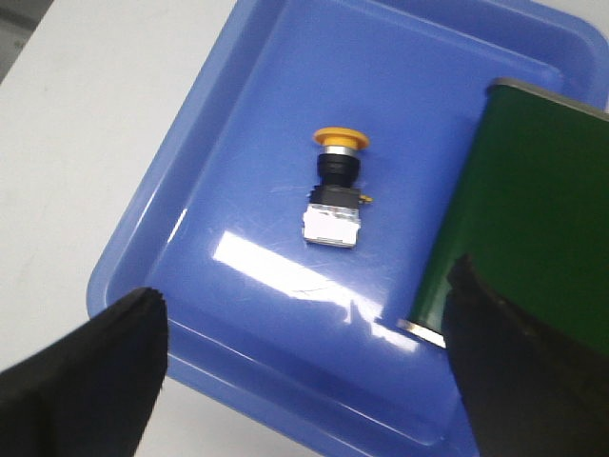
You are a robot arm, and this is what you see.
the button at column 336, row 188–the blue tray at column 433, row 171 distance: 7.8 cm
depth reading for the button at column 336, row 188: 30.0 cm
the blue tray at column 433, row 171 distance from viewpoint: 33.1 cm
